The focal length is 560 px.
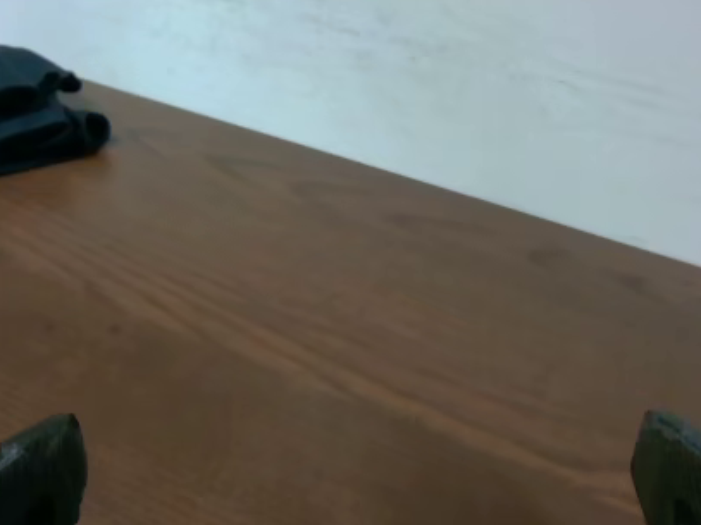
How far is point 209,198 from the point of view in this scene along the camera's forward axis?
0.51 meters

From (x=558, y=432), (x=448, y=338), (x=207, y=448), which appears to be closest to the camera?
(x=207, y=448)

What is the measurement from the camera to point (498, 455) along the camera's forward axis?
0.32 metres

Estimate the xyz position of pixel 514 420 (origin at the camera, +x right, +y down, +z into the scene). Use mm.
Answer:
(101, 97, 344)

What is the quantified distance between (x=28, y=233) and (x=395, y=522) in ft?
1.11

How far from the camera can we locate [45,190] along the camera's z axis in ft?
1.58

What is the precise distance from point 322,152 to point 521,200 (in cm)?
22.9

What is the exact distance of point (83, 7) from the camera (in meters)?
0.67

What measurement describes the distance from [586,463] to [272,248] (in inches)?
10.83

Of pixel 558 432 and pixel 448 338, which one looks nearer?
pixel 558 432

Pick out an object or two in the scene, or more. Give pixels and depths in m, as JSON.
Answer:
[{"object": "white wall", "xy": [500, 66], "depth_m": 0.538}]

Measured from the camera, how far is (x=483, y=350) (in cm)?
39.5

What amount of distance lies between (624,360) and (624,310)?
7.1 centimetres

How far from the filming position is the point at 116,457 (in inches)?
10.98

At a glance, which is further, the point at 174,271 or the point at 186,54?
the point at 186,54

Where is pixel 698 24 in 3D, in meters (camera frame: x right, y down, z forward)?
(0.298, -0.204, 0.468)

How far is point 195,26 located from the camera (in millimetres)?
632

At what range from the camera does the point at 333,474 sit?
0.29m
